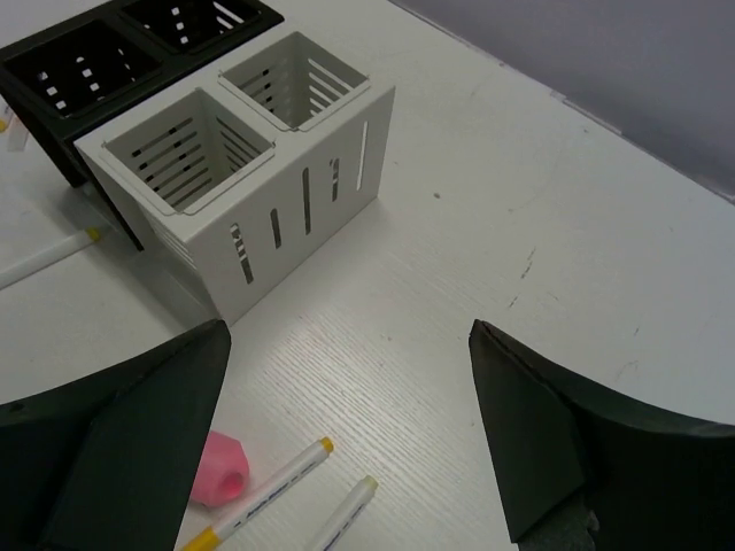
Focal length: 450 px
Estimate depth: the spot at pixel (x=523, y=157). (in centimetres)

47.6cm, roughly.

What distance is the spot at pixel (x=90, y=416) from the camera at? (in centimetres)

It's roughly 7.6cm from the lens.

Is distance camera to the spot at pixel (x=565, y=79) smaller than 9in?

no

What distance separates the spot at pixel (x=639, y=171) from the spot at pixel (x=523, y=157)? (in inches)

It's about 5.0in.

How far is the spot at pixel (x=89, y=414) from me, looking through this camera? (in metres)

Close to 0.076m.

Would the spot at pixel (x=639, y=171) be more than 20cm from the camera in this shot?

yes

